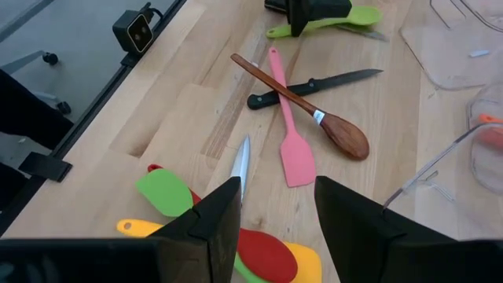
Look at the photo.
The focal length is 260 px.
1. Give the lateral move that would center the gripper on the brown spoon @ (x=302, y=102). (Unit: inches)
Approximately 2.1 in to the right.
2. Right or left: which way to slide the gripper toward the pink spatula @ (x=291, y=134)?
Hmm, right.
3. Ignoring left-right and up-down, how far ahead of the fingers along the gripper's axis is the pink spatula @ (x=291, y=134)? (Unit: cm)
About 21.4 cm.
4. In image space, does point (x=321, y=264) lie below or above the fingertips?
In the camera image, point (x=321, y=264) is below the fingertips.
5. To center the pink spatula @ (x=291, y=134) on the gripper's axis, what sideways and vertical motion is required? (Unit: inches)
Go 1.5 in to the right and 1.9 in down.
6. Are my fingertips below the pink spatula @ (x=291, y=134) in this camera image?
Yes.
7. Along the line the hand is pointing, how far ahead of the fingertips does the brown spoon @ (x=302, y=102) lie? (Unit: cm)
23.1 cm from the fingertips.
